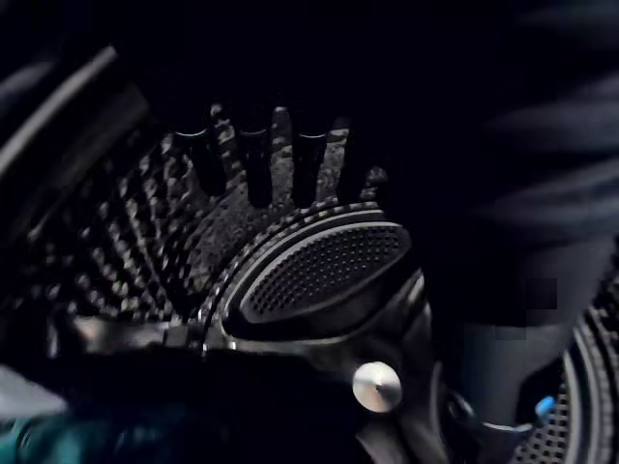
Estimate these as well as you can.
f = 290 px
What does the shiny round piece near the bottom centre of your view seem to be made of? It seems to be made of metal.
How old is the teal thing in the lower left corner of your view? I can't tell its age from a photo.
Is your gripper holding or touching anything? Too dark to tell
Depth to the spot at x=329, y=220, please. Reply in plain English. 54.7 cm from the camera.
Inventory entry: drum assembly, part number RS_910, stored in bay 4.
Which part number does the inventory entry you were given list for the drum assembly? The entry lists part number RS_910 for the drum assembly.
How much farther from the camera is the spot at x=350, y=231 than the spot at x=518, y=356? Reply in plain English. 44.1 cm, approximately.
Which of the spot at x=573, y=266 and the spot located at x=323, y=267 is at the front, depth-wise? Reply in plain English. It looks like the spot at x=573, y=266 is nearer.
